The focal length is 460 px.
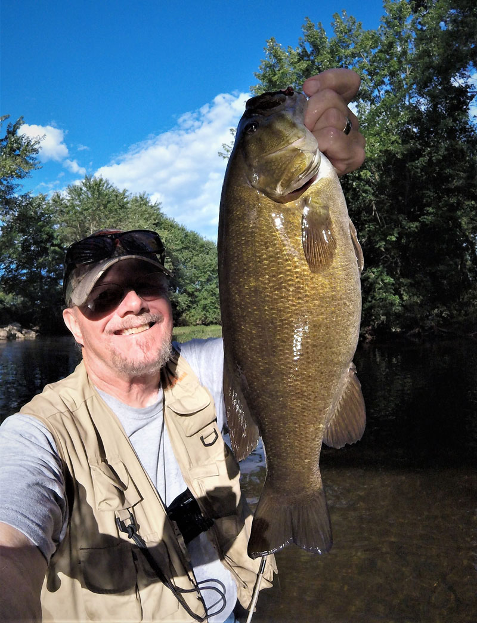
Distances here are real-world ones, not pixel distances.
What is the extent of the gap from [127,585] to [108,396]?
39.5 inches

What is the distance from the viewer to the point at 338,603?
4910 mm

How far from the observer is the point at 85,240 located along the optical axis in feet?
9.79

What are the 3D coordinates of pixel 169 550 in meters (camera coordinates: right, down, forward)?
(-0.36, 1.25, 2.39)

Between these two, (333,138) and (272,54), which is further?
(272,54)

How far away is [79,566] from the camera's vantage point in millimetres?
2223

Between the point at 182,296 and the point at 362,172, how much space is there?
30475 mm

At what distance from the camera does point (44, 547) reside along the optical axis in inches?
69.9

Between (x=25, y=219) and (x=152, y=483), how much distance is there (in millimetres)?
38527

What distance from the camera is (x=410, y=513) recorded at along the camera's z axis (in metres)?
6.64

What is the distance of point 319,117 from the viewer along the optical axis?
2016mm

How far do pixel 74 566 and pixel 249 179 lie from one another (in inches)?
78.2

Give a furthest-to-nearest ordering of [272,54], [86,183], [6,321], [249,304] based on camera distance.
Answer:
[86,183], [6,321], [272,54], [249,304]

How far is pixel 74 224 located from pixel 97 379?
1798 inches

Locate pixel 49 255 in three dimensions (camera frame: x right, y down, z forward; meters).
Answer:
(-16.62, -4.89, 40.28)

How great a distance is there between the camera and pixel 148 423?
9.05 feet

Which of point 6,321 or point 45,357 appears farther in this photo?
point 6,321

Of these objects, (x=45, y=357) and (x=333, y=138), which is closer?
(x=333, y=138)

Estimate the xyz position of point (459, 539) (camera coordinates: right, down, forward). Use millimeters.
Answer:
(2855, 2940, 5930)

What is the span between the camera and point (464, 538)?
19.5ft

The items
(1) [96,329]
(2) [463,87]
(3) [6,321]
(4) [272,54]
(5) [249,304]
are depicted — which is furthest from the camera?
(3) [6,321]

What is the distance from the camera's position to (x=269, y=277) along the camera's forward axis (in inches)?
70.7

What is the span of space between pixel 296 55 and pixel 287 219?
2955 cm
